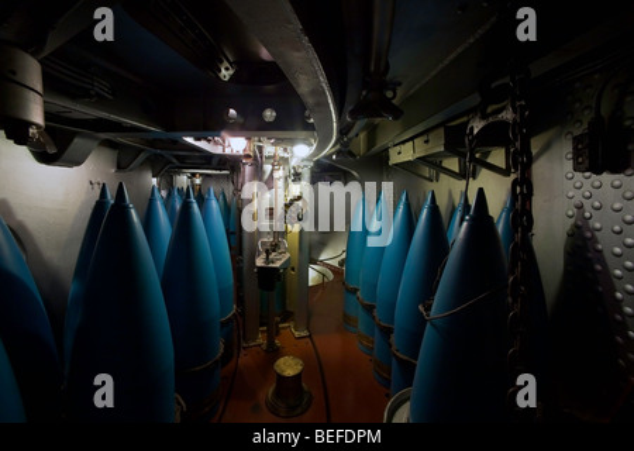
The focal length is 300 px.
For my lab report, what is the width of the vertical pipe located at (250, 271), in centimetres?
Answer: ~13.3 centimetres.
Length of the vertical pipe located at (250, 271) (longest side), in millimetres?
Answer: ~2184 millimetres.
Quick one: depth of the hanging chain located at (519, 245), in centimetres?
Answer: ~121.4 centimetres.
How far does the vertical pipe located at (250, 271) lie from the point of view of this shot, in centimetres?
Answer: ~352.5 centimetres.
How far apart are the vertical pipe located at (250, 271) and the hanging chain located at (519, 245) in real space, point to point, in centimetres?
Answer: ~285.6 centimetres.
